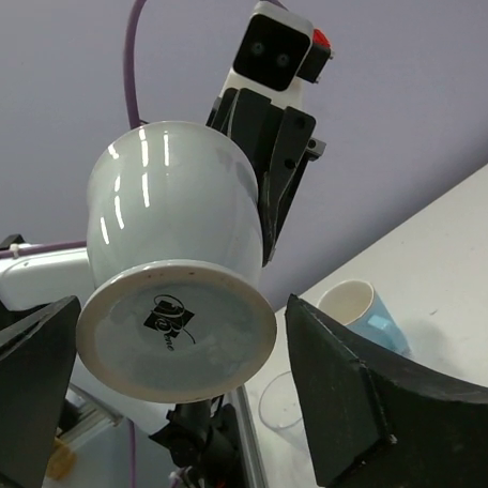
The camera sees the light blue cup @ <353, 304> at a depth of 56.4 centimeters.
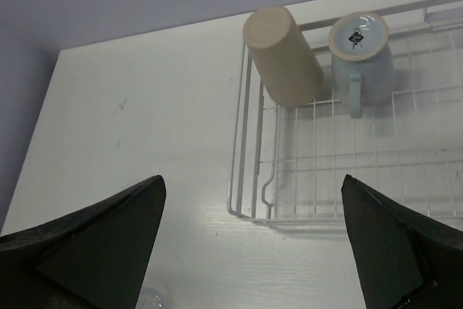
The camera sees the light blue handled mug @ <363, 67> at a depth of 35.7 centimeters.
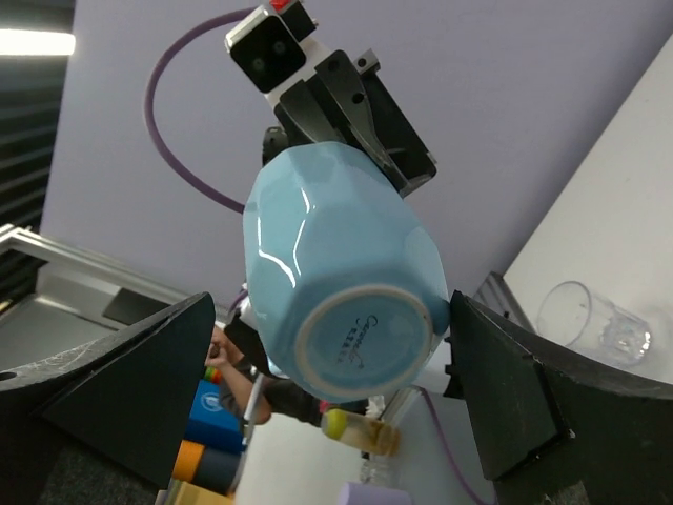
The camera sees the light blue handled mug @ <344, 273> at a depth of 12.3 centimeters.
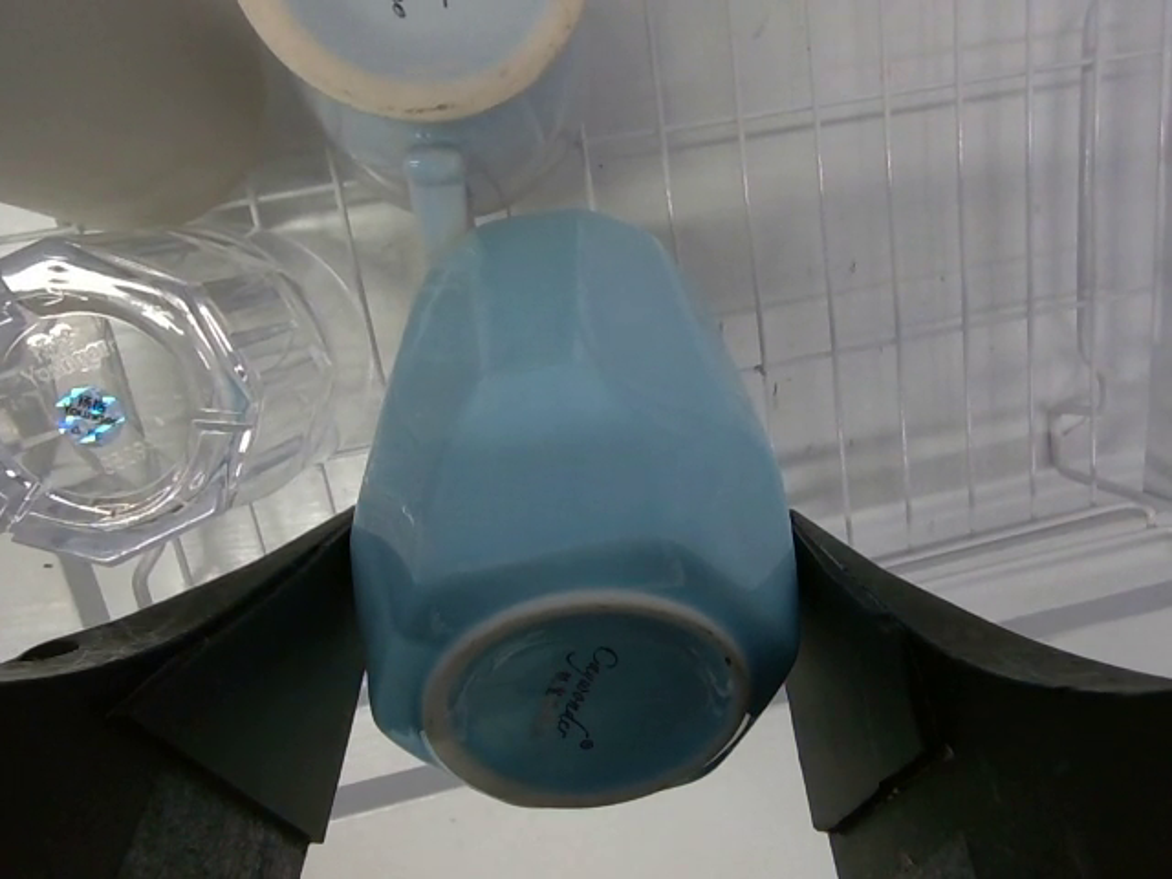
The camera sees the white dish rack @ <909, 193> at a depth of 29.3 centimeters.
